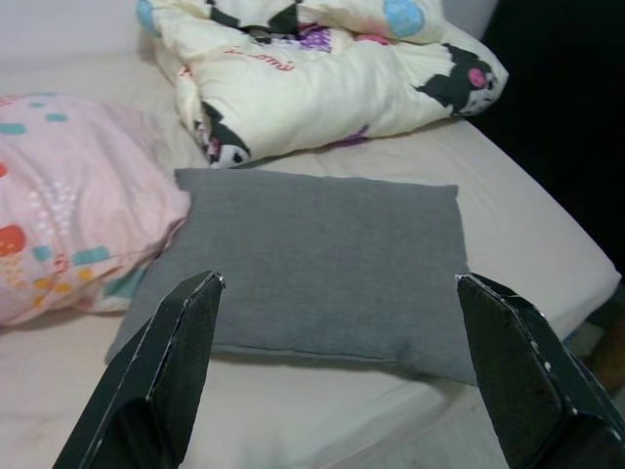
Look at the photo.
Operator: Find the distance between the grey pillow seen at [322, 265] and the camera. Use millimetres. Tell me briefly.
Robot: Close to 426 millimeters.
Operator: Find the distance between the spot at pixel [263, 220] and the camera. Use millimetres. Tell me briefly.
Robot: Close to 451 millimeters.
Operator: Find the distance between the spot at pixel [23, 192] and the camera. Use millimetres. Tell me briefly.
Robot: Close to 404 millimeters.
